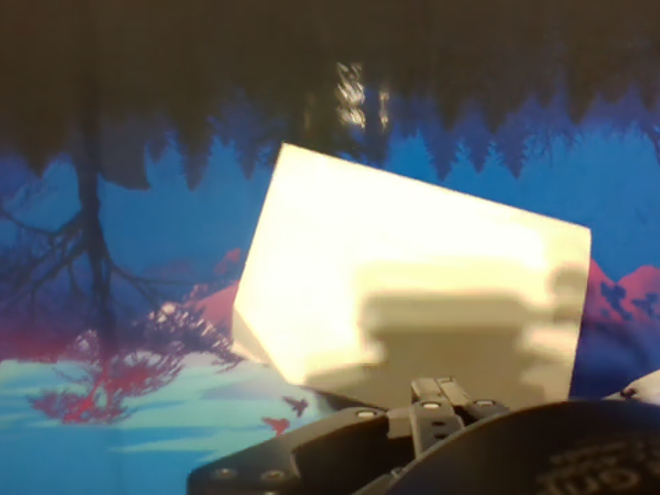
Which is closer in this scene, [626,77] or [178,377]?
[626,77]

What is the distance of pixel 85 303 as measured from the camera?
1.433 feet

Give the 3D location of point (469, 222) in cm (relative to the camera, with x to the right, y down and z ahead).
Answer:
(9.2, -1.7, 40.9)

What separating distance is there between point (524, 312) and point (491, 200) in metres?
0.078

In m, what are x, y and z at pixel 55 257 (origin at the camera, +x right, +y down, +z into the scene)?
(-0.191, 0.007, 0.434)

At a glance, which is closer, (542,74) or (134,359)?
(542,74)

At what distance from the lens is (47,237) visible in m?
0.433

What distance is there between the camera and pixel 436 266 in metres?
0.400

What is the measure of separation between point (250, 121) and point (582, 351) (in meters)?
0.275

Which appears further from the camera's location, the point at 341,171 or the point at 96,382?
the point at 96,382

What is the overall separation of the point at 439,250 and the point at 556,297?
0.080 metres

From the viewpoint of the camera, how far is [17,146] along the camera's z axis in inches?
16.81

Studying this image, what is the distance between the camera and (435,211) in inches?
16.11

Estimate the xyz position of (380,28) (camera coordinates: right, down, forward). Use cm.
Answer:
(3.3, -14.3, 40.8)

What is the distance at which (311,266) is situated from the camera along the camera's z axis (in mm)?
391

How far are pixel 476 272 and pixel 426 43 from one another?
0.153m

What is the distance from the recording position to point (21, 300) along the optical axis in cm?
43.9

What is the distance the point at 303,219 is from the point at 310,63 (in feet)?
0.341

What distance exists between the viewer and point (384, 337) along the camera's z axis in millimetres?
385

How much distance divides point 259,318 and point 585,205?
0.227 metres

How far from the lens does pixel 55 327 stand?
440 millimetres
